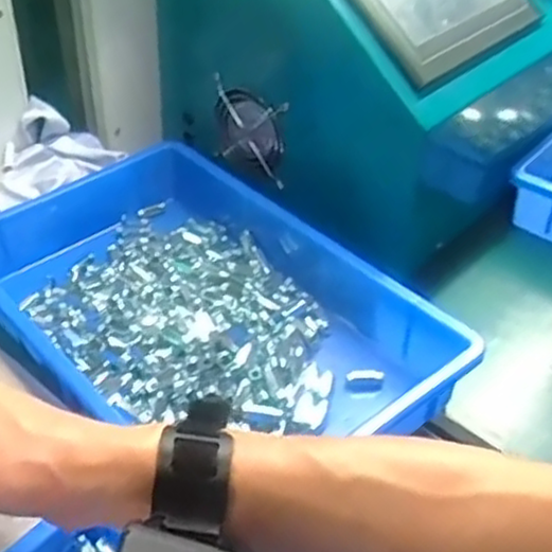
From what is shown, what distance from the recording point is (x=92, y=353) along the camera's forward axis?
0.563 m

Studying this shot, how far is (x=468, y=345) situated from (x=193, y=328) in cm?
19.6

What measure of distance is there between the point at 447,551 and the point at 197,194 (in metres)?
0.458

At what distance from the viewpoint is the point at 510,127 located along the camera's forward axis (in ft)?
2.856

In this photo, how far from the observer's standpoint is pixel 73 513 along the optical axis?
14.37 inches

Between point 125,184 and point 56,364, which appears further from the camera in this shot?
point 125,184

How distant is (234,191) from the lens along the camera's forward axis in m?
0.680

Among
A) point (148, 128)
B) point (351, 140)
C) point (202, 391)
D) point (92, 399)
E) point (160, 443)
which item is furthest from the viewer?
point (148, 128)

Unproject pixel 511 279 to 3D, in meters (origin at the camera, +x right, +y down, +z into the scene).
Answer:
(0.208, 0.002, 0.704)

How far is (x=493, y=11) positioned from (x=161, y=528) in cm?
49.7

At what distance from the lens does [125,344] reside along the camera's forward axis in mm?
555

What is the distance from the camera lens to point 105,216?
0.706m

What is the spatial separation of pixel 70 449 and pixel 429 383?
0.285 meters

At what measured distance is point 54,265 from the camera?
0.675m

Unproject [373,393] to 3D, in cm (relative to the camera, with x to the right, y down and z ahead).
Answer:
(7.2, 8.8, 58.7)

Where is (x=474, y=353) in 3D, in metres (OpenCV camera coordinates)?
(0.134, 0.052, 0.537)

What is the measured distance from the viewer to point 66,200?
676mm

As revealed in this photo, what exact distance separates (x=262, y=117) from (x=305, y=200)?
0.275 ft

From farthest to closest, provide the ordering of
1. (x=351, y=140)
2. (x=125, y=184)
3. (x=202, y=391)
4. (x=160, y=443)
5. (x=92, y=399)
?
(x=125, y=184)
(x=351, y=140)
(x=202, y=391)
(x=92, y=399)
(x=160, y=443)

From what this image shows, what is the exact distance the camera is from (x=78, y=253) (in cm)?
68.2

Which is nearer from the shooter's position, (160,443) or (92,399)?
(160,443)

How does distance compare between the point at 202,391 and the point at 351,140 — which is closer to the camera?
the point at 202,391

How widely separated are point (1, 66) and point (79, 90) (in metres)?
0.100
